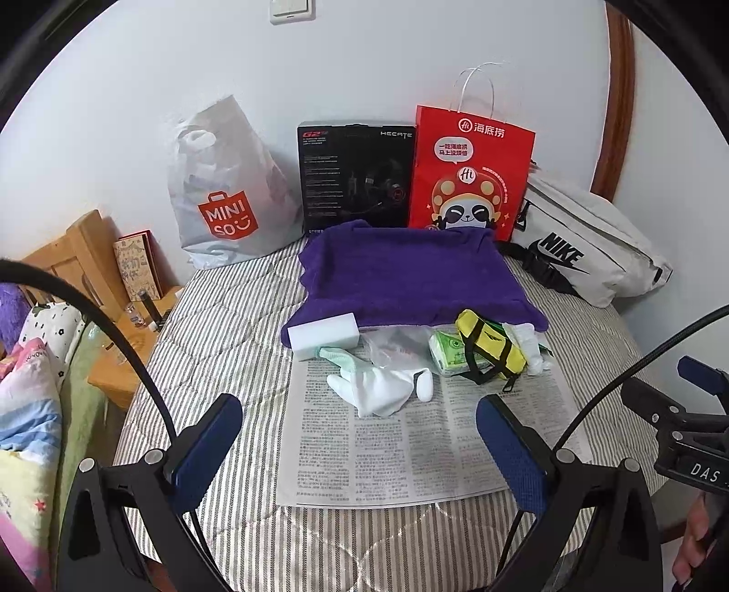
Q1. Can you see whether the newspaper seen at x=411, y=437 or the purple towel seen at x=411, y=274 is farther from the camera?
A1. The purple towel

Q2. what depth is the white glove seen at x=382, y=388 at
Answer in meters. No need to be exact.
A2. 0.28 metres

Q3. From the camera's point of view, is the red paper bag seen at x=469, y=176 or the Miniso bag seen at x=222, y=196 farther away?
A3. The red paper bag

Q4. How far does the camera sit from the white Nike bag seen at x=587, y=247 (meters)? No need to be exact.
A4. 0.39 metres

Q5. Straight-line distance, pixel x=338, y=242 to the Miniso bag seen at x=222, y=196 (meters)? No need to be exact.
A5. 0.23 metres

Q6. Find out if the green tissue pack seen at x=448, y=357 is farther than 0.2 metres from the camera
A6. Yes

Q7. Looking at this photo, what's the depth of the black Hecate box seen at x=354, y=173 (meters)? No need to be exact.
A7. 0.47 metres

Q8. closer to camera: pixel x=427, y=432 or pixel x=526, y=433?
A8. Pixel x=526, y=433

